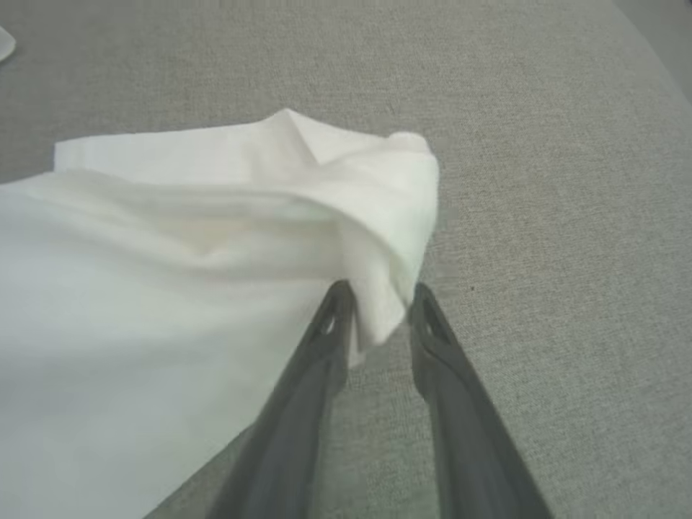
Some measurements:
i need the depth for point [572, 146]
Approximately 7.9 in.
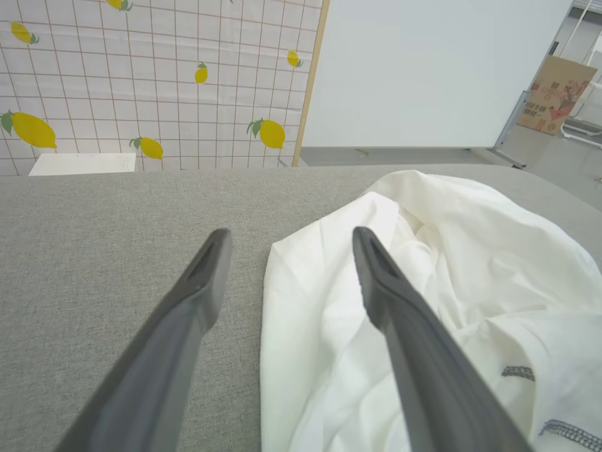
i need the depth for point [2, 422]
Approximately 5.2 in.
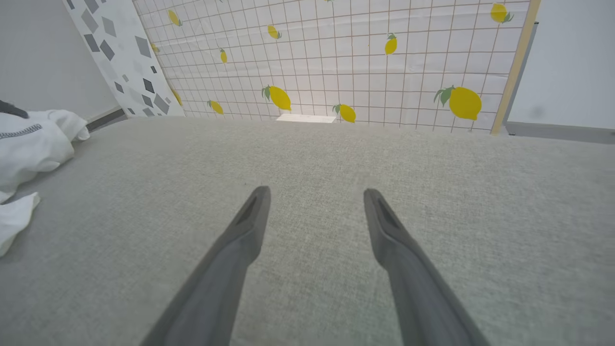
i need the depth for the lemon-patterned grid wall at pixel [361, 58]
Approximately 27.0 in.
